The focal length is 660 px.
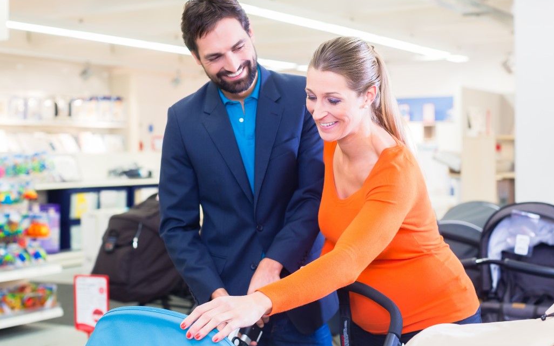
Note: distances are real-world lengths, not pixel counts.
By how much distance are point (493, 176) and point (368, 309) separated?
23.4 ft

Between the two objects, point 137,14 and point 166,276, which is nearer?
point 166,276

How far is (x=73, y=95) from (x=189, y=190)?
1025 cm

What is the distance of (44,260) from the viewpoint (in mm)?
4928

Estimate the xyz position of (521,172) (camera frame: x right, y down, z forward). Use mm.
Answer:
(1791, -4, 4845)

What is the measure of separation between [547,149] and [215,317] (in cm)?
406

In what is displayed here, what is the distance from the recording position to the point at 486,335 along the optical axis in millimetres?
1231

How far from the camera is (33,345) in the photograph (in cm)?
452

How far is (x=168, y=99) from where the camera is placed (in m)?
13.8

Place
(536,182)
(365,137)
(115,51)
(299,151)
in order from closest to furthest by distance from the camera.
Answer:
(365,137), (299,151), (536,182), (115,51)

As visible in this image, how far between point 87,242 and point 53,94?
5.58 meters

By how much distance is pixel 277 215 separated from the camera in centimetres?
194

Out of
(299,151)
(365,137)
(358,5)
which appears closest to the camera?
(365,137)

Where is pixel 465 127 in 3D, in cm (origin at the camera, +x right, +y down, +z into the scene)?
(239, -58, 839)

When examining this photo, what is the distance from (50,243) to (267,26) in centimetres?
520

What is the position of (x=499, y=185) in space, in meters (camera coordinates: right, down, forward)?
(3.11, 0.17, 9.23)

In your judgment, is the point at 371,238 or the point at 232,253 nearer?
the point at 371,238

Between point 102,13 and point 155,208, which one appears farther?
point 102,13

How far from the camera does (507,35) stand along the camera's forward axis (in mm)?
12275

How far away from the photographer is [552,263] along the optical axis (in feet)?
11.5

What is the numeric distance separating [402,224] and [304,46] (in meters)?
11.9

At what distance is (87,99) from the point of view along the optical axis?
454 inches

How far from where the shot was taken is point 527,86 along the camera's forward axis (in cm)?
480
